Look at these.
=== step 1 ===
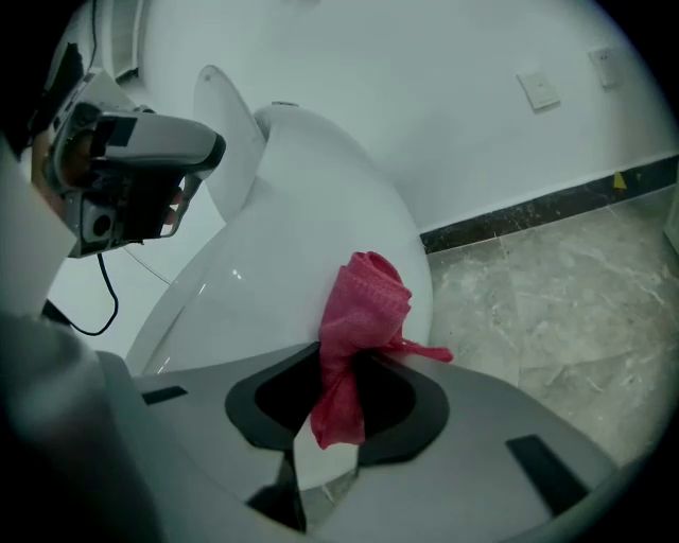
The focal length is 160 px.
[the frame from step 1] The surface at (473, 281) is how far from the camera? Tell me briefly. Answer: Close to 36.4 centimeters.
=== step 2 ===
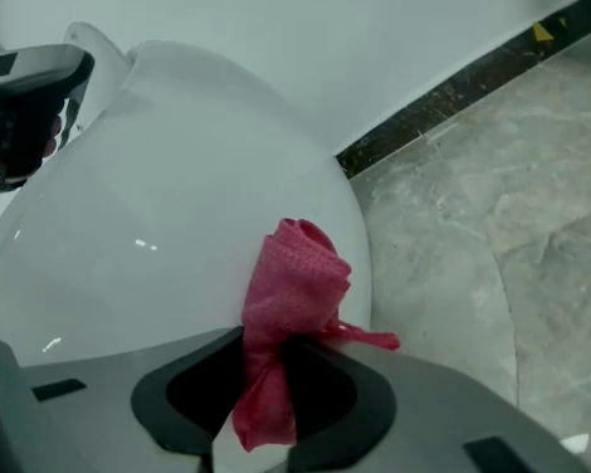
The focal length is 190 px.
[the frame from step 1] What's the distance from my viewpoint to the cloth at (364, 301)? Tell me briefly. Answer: The cloth at (364, 301) sits about 9.7 centimeters away.
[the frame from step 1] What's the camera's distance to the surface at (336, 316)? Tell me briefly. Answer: Approximately 10.5 centimeters.
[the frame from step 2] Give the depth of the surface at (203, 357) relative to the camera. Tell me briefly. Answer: Maybe 6.5 centimeters.
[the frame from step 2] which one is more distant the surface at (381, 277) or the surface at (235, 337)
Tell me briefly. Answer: The surface at (381, 277), it's more distant.
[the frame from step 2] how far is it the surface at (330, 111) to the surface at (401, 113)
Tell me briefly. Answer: It comes to 18.8 centimeters.
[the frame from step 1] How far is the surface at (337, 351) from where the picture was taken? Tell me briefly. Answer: Looks like 9.9 centimeters.
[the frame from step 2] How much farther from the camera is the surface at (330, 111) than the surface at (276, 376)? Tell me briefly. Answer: My estimate is 36.6 centimeters.
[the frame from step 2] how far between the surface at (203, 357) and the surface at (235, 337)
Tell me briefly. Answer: About 2.7 centimeters.
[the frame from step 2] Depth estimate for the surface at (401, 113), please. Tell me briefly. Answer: The surface at (401, 113) sits about 42.0 centimeters away.
